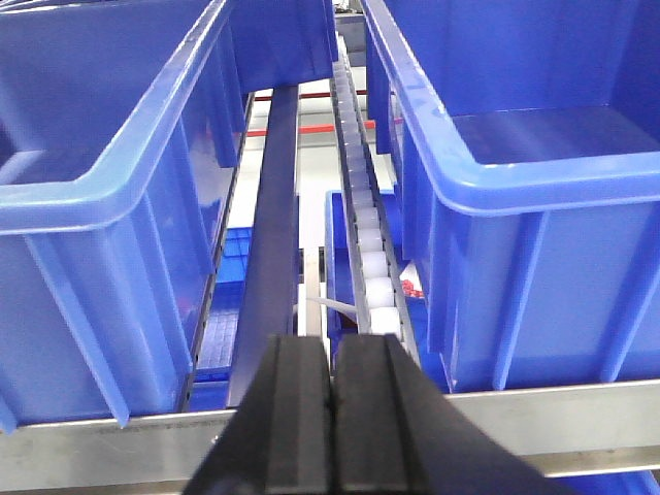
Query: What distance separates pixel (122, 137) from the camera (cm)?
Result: 25.1
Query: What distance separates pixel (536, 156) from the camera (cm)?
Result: 57.5
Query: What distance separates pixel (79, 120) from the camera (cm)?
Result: 64.7
